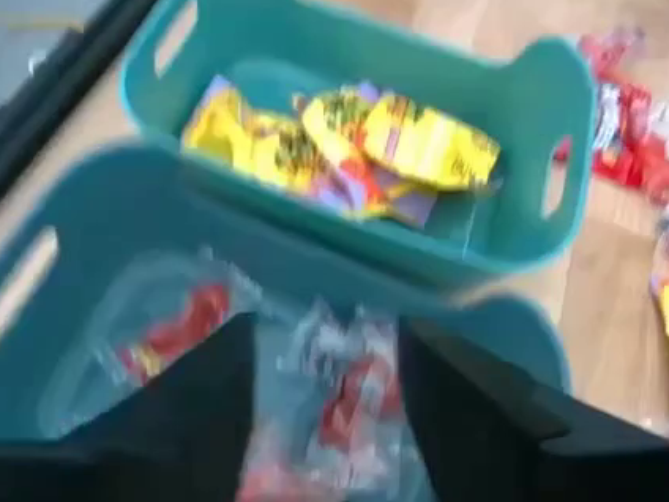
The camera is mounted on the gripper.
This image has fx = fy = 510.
(1) Quick one: depth of pixel (341, 67) in mm? Spell it out.
Solution: three hundred thirteen millimetres
(2) Estimate depth: pixel (292, 149). Give it in mm. Spell it out.
Solution: two hundred sixty-five millimetres
(3) depth check: pixel (251, 221) vs pixel (507, 232), which is farther
Solution: pixel (507, 232)
(4) Tell me the distance from the viewpoint to pixel (469, 125). Give it in mm. Spell it out.
Solution: three hundred eight millimetres
(5) distance from camera to pixel (395, 3) in mm? Spell it out.
Solution: three hundred seventy-four millimetres
(6) How far do you reckon pixel (305, 463) is from pixel (292, 149) in mm? Spell it out.
Solution: one hundred fifty-one millimetres
